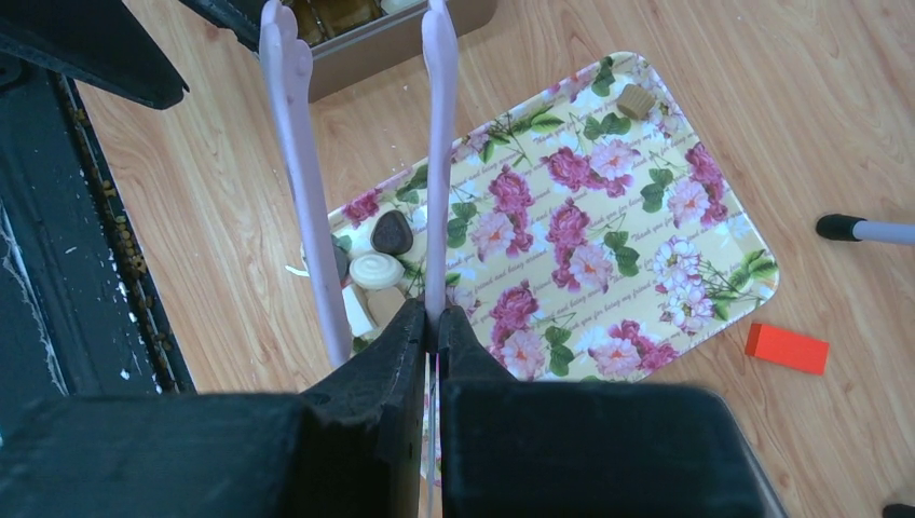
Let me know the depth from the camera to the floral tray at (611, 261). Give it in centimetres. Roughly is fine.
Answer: It's about 34 centimetres away.
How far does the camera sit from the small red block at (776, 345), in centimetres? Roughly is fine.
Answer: 33 centimetres or so.
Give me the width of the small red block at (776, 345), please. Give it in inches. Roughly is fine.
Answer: Looks like 1 inch.
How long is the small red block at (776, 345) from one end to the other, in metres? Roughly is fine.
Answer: It measures roughly 0.05 metres.
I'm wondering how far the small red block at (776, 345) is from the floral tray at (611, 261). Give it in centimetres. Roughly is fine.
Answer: About 13 centimetres.
